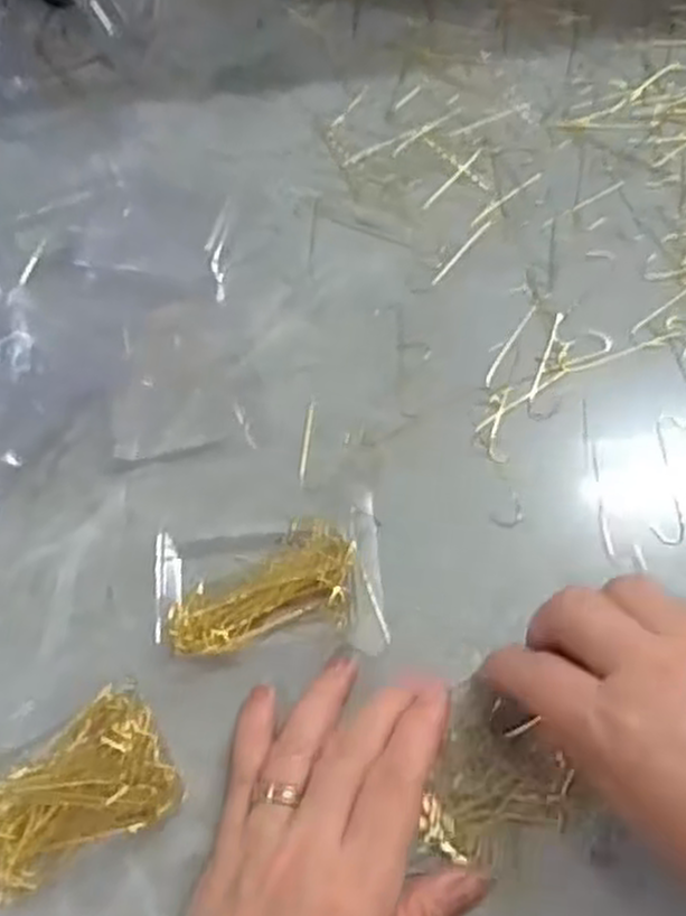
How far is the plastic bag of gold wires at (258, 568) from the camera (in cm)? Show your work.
Endpoints: (155, 578), (380, 578)
Physical span ≈ 9.0 cm
Span in the image = 380 - 155 = 225 px
Focal length ≈ 900 px
Distance from the camera = focal length * physical span / span in the image = 900 * 9.0 / 225 = 36.0 cm
